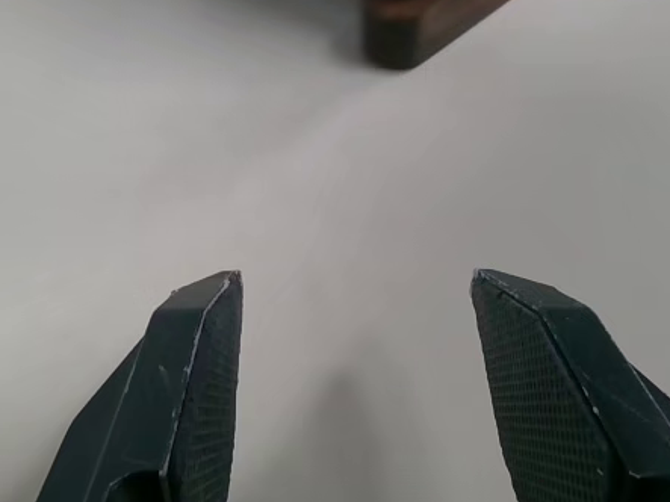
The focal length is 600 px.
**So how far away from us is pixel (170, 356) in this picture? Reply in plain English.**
The z-distance from the camera to pixel (170, 356) is 2.8 in.

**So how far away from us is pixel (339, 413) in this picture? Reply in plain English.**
The z-distance from the camera to pixel (339, 413) is 4.9 in.

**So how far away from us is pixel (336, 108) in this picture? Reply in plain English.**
The z-distance from the camera to pixel (336, 108) is 7.7 in.

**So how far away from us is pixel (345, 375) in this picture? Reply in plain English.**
The z-distance from the camera to pixel (345, 375) is 5.1 in.

